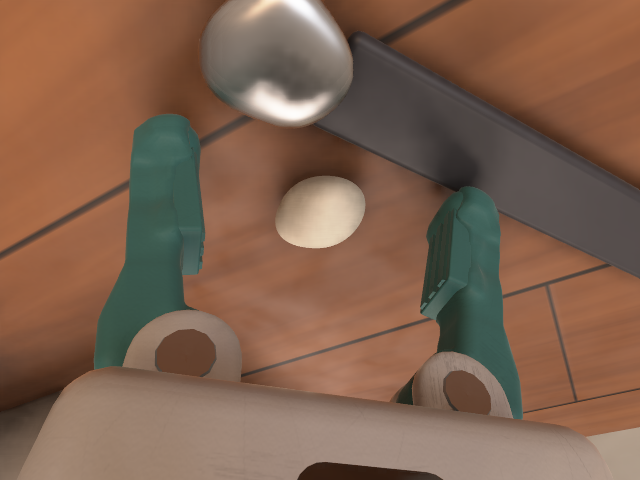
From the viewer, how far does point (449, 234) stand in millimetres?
109

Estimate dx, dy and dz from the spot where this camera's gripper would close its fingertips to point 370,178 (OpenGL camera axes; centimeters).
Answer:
(1.5, 0.2, -1.0)

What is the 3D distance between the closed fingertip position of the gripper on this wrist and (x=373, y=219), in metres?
0.030

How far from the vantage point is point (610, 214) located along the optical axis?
5.24 inches

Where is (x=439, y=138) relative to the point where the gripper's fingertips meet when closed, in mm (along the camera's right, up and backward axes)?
(33, 11, 7)

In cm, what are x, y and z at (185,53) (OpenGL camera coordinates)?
(-3.6, 4.9, -10.5)

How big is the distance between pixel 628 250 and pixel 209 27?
0.156 meters

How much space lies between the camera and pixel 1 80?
11.0 centimetres

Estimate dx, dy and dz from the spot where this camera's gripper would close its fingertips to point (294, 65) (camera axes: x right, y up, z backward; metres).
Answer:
(-0.007, 0.023, 0.028)

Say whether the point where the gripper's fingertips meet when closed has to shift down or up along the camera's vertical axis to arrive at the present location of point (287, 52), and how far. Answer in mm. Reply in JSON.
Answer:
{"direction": "up", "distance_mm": 25}

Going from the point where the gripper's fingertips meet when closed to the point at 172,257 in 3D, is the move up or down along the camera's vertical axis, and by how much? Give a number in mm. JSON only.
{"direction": "down", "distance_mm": 21}

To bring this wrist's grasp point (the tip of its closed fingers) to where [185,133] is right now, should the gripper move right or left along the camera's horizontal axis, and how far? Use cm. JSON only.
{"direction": "left", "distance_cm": 3.5}

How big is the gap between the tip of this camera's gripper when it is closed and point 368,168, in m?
0.017

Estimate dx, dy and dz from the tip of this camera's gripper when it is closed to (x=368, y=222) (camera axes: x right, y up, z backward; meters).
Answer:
(0.016, -0.012, -0.022)

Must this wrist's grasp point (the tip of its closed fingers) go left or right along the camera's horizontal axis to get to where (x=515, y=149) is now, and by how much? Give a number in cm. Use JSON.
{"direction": "right", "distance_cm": 5.6}

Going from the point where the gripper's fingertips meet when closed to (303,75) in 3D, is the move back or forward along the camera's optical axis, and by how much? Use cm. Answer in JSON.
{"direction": "back", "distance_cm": 2.6}

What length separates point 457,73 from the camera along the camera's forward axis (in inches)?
4.28

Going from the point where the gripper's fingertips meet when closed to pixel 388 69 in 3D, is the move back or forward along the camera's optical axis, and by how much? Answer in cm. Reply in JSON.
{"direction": "back", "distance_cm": 2.0}

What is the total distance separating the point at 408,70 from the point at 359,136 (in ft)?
0.072
